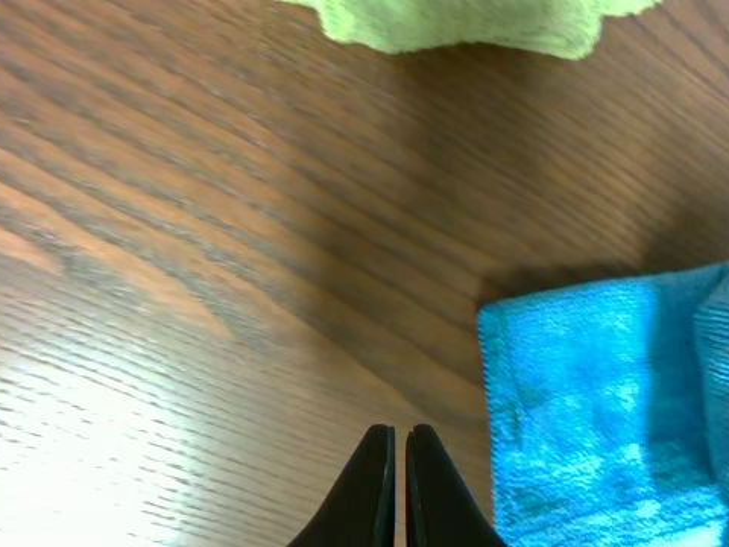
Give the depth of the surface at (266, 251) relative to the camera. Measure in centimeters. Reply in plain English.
Measured from the camera, the surface at (266, 251) is 18.5 cm away.
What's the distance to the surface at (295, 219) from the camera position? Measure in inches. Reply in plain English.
Along the camera's viewing axis, the surface at (295, 219) is 7.4 in out.
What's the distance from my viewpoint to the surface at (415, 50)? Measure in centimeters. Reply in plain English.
The camera is separated from the surface at (415, 50) by 19.6 cm.
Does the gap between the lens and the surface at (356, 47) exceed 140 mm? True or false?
true
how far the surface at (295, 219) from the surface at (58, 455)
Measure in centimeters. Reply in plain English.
The actual distance between the surface at (295, 219) and the surface at (58, 455) is close to 11.3 cm.
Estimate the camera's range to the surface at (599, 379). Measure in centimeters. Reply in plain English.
The camera sees the surface at (599, 379) at a depth of 18.4 cm.
